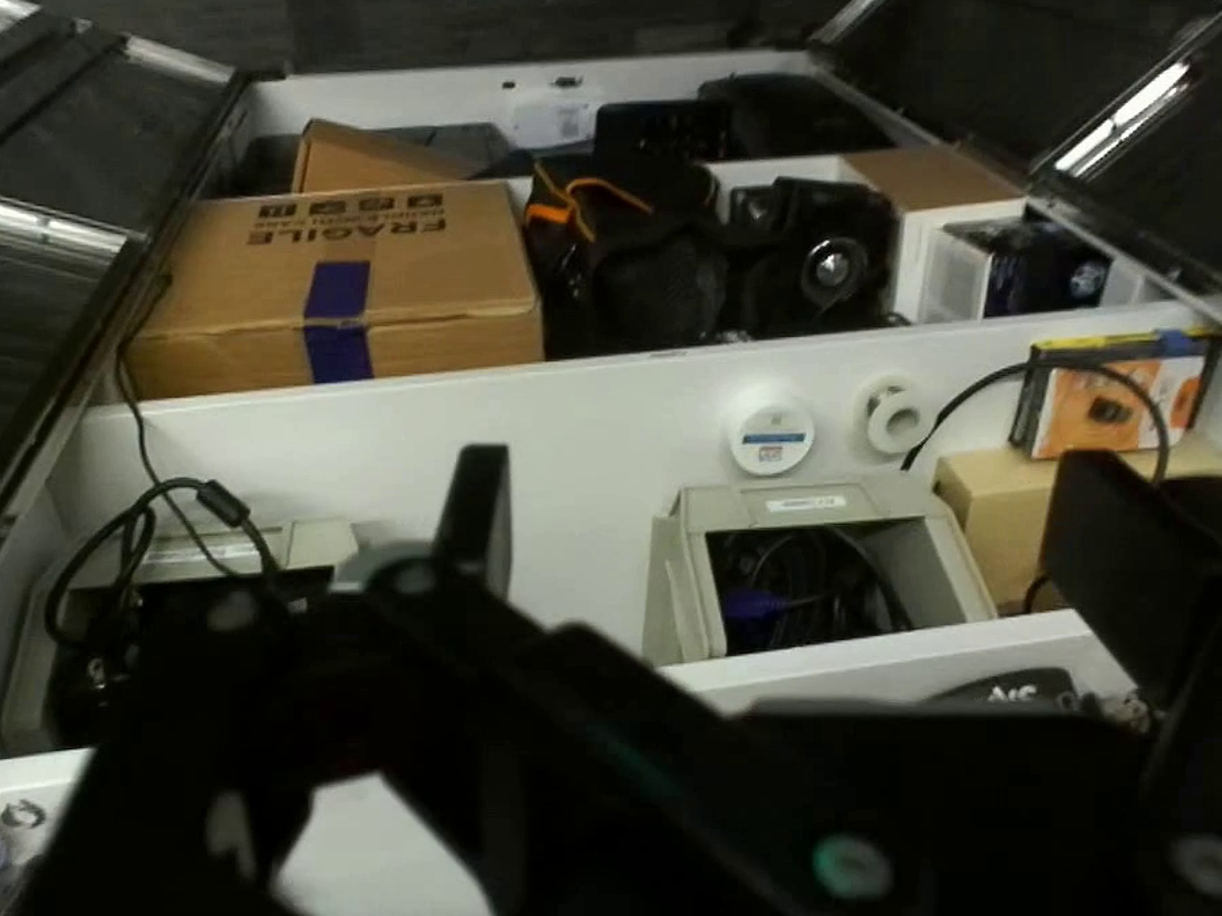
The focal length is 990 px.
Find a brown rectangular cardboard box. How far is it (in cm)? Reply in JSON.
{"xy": [334, 284], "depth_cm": 84.7}
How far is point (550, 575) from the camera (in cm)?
80.7
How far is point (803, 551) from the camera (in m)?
0.75
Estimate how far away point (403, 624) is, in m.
0.11
